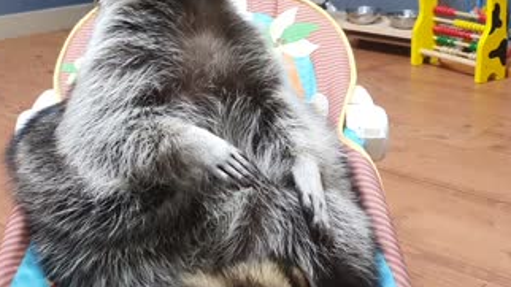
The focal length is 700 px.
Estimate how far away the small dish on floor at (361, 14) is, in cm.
322.3
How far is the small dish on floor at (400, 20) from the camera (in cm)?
310.7
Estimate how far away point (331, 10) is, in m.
3.527
